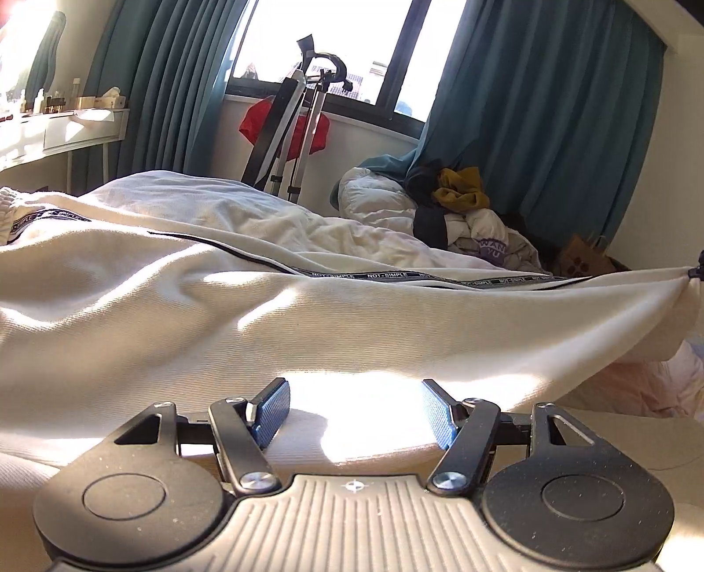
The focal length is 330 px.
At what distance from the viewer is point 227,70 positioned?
3.661 feet

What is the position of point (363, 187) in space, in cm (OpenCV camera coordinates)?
(2.4, -41.4, 108.6)

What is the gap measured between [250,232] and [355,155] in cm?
120.5

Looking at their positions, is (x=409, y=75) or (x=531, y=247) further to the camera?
(x=409, y=75)

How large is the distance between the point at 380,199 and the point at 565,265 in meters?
1.064

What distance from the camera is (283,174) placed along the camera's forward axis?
1.301 metres

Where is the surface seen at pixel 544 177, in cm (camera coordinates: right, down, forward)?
(94.9, -65.3, 137.1)

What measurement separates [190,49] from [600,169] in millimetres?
2220

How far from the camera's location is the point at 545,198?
57.33 inches

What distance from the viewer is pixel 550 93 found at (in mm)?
1162

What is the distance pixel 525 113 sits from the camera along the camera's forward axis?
123.8 centimetres

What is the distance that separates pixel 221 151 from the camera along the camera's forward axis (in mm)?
1353

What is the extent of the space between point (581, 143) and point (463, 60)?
2.635ft

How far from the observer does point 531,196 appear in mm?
1425

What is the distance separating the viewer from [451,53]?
3.404 feet

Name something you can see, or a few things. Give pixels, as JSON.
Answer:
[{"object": "bed", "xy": [634, 383]}, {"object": "cream garment", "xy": [308, 326]}]

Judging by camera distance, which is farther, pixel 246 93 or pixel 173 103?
pixel 246 93
